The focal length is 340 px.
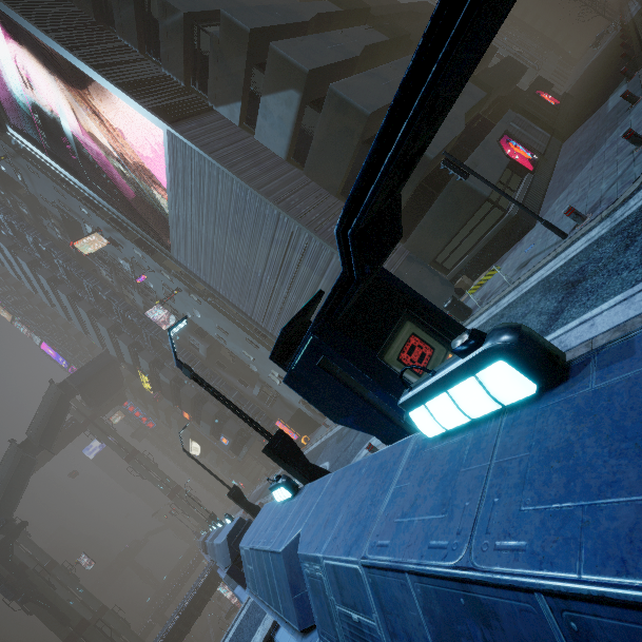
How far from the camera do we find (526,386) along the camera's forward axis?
74.6 inches

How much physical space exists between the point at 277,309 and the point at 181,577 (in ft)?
275

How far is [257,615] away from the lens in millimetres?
10543

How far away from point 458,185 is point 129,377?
2495 inches

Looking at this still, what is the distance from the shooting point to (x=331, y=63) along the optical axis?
1432 cm

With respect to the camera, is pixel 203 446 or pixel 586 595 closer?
pixel 586 595

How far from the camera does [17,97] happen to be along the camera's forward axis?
85.4 ft

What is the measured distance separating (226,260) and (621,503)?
767 inches

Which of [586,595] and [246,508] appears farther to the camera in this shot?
[246,508]

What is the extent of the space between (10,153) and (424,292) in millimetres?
37224

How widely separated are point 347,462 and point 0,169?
143ft

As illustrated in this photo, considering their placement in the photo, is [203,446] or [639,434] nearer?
[639,434]

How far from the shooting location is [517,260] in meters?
11.4

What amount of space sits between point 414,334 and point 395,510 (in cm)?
262

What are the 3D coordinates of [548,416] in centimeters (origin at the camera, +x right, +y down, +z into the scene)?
(120, 51, 176)

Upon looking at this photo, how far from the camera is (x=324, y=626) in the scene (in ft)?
11.3

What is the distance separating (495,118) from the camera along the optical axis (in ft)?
75.3

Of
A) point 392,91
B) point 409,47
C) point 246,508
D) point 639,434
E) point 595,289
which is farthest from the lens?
point 409,47

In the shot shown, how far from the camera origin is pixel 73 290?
37.8 metres

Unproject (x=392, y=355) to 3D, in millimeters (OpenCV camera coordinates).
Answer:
(941, 460, 4413)

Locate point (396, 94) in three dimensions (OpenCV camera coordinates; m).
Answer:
(0.51, -1.54, 2.29)

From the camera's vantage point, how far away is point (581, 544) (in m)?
1.18

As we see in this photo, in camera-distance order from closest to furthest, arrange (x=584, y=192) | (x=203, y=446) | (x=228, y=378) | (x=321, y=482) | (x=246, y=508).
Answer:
(x=321, y=482)
(x=584, y=192)
(x=246, y=508)
(x=228, y=378)
(x=203, y=446)
